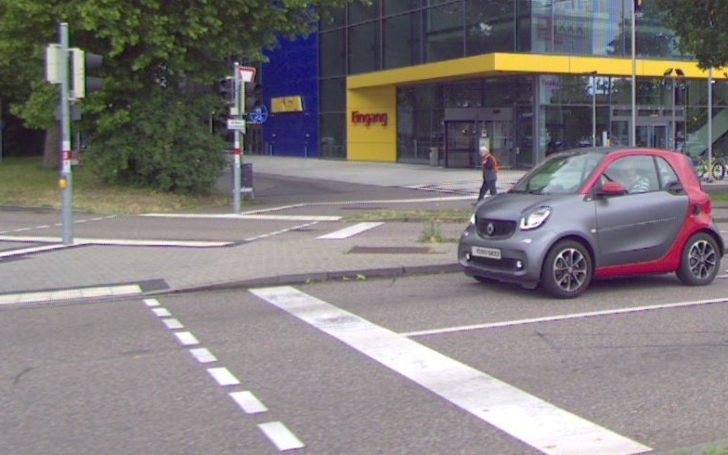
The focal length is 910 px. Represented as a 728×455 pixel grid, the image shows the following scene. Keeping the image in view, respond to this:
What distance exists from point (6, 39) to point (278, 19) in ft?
23.5

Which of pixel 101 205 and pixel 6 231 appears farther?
pixel 101 205

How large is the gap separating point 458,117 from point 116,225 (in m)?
33.4

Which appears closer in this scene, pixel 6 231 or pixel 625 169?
pixel 625 169

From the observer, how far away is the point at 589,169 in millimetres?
9502

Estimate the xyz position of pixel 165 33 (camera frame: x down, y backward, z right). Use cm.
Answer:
(-496, -2466, -520)

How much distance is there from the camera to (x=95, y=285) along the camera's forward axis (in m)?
10.6

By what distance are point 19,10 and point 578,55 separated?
25.0 m

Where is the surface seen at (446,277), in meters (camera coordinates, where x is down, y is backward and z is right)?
(0.54, -10.54, 0.96)

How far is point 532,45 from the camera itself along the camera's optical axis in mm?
39984

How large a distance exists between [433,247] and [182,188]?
50.5 ft

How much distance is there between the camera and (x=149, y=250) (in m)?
14.1

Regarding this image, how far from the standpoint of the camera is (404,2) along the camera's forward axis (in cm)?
7763

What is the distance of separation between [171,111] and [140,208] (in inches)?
171

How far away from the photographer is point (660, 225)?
9.74 meters

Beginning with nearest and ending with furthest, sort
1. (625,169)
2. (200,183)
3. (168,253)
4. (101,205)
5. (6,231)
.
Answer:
1. (625,169)
2. (168,253)
3. (6,231)
4. (101,205)
5. (200,183)

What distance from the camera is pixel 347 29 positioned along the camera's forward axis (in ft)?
247

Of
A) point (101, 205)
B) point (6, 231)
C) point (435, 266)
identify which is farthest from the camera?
point (101, 205)

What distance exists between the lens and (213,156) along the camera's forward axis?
2773 centimetres

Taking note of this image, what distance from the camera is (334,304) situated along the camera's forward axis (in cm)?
888

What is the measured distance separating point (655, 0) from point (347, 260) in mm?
20929

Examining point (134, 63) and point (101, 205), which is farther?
point (134, 63)

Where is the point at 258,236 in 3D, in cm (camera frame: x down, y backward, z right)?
(13, -1585, -175)
